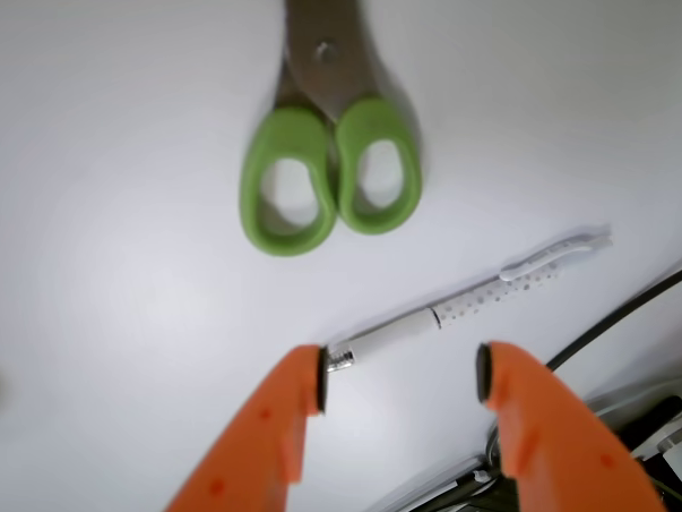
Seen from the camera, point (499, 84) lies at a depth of 109 mm.
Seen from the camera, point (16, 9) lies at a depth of 71 mm.
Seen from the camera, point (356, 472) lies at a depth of 258 mm.
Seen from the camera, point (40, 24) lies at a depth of 73 mm.
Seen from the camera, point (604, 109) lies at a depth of 126 mm.
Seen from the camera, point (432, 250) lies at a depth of 144 mm.
